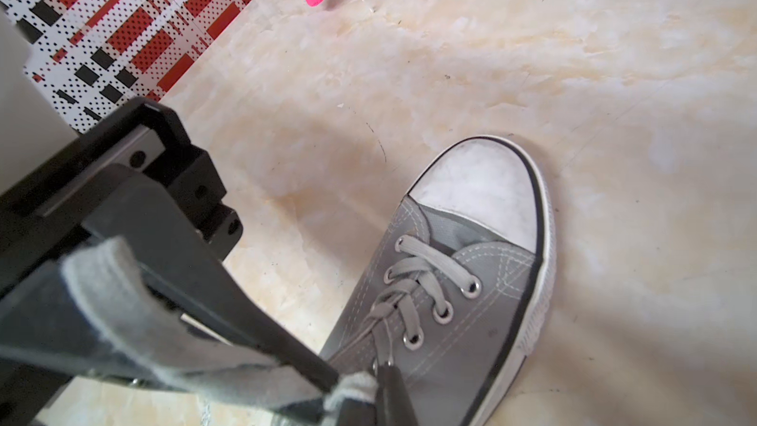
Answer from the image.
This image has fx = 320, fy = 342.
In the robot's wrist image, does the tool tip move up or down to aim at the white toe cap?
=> Up.
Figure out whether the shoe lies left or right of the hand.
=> Right.
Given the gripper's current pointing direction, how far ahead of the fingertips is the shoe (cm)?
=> 4.6 cm.
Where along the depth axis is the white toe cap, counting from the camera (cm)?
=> 16.8 cm.
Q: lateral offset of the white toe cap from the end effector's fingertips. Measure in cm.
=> Right: 5.3 cm.
